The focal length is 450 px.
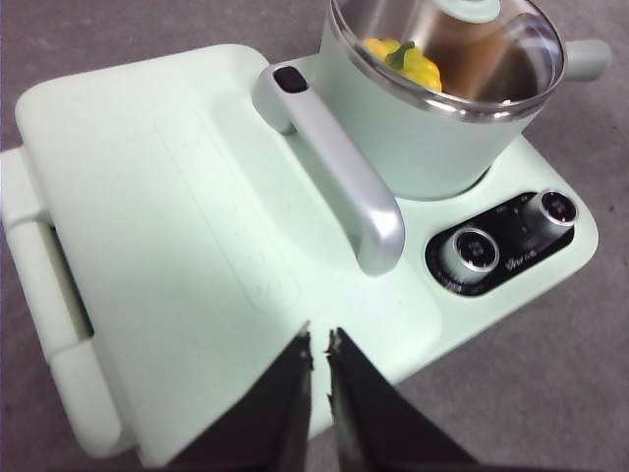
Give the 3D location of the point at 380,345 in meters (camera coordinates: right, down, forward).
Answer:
(0.030, 0.056, 0.229)

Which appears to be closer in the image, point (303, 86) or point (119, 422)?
point (119, 422)

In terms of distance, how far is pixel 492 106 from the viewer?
25.4cm

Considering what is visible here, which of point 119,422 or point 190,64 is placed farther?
point 190,64

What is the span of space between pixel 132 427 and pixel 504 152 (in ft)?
1.086

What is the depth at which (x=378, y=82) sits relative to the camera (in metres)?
0.257

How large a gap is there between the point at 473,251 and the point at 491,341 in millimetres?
97

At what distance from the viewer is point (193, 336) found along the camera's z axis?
214 millimetres

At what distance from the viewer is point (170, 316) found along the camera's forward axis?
0.711 feet

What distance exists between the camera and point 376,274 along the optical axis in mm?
247

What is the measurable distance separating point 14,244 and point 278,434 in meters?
0.226

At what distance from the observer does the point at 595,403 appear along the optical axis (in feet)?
1.105

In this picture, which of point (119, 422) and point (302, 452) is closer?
point (302, 452)

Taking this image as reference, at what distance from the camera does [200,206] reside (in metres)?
0.249

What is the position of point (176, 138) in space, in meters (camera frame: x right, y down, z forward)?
(-0.087, -0.059, 0.268)

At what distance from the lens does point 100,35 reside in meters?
0.422

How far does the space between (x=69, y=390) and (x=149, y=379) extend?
37mm

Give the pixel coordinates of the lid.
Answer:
[510,38]
